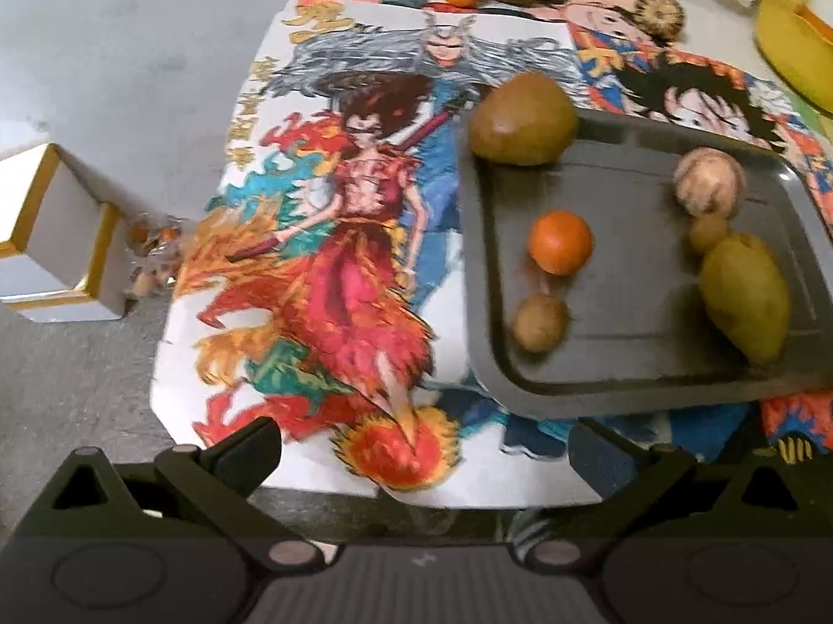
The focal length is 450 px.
Prompt: Does the brown kiwi-like fruit located at x=540, y=322 measure narrower than 0.42 inches?
A. No
B. Yes
Response: A

Prompt: Which lateral direction should the metal tray located at x=641, y=347 be displaced in so that it is horizontally centred in the frame, the camera remaining stationary?
A. left
B. right
Response: A

Prompt: Could you work out how the metal tray located at x=641, y=347 must move to reach the brown kiwi-like fruit located at x=540, y=322, in terms of the camera's left/right, up/down and forward/back?
A. 2.5 inches to the left, 0.6 inches up, 0.8 inches back
B. 2.5 inches to the right, 0.6 inches up, 0.8 inches back
Response: A

